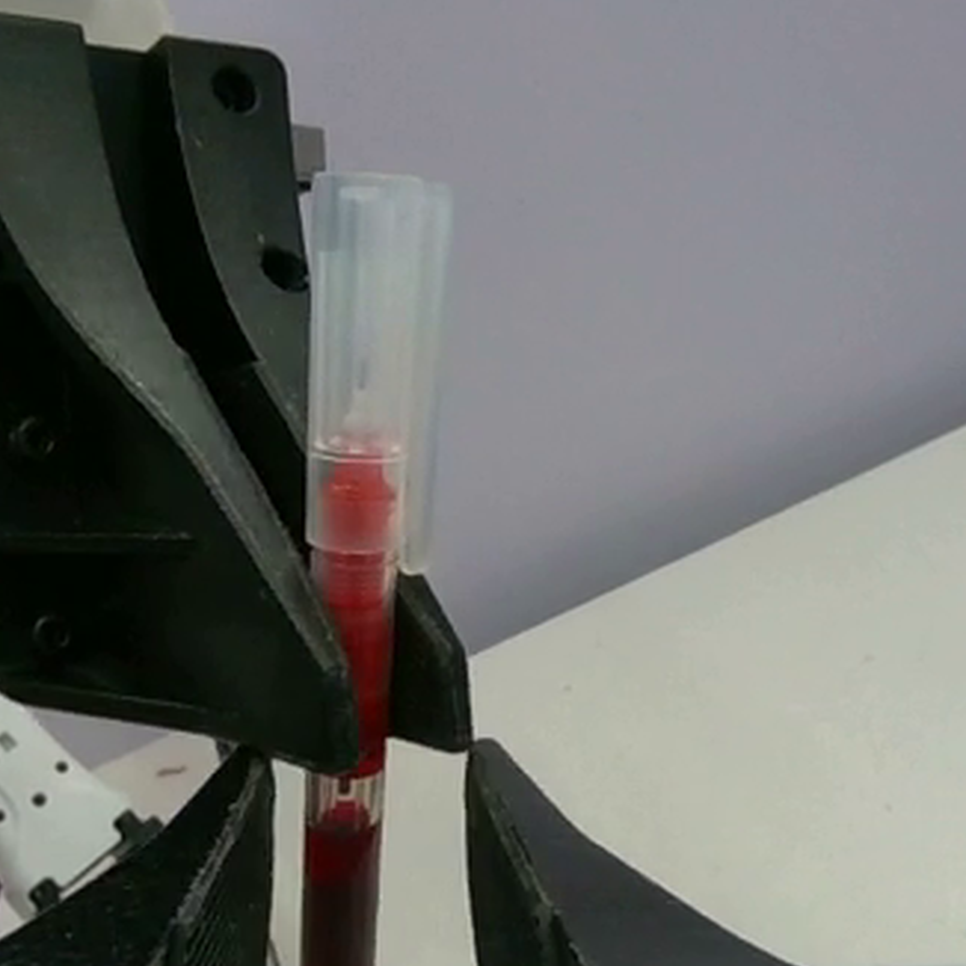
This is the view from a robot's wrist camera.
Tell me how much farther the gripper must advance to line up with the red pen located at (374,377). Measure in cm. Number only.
1.8
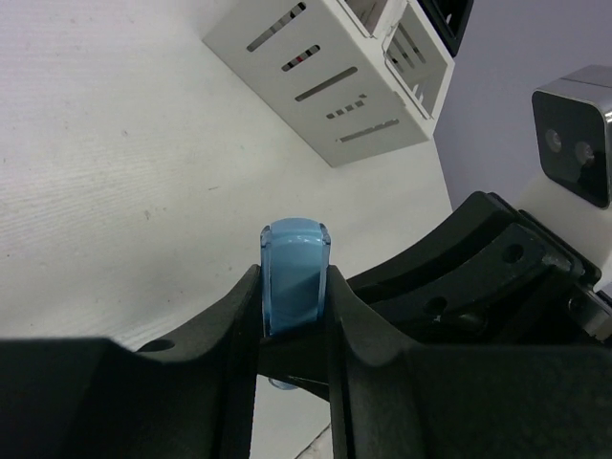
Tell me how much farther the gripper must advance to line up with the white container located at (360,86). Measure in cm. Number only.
22.1
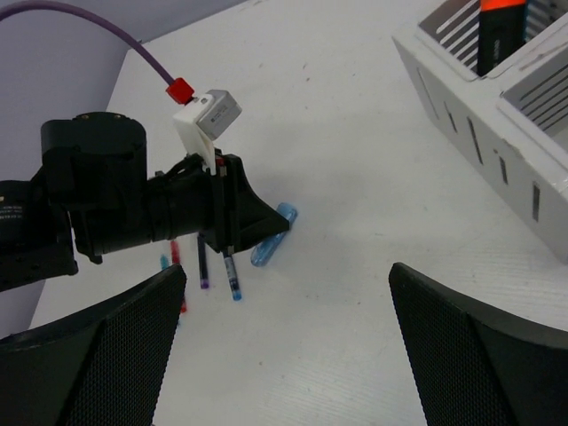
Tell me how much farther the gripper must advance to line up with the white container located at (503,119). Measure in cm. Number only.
9.5
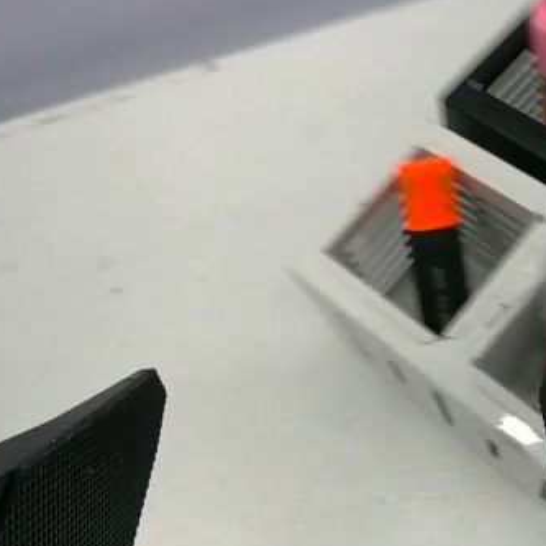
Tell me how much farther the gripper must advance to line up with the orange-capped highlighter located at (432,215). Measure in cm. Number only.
14.6
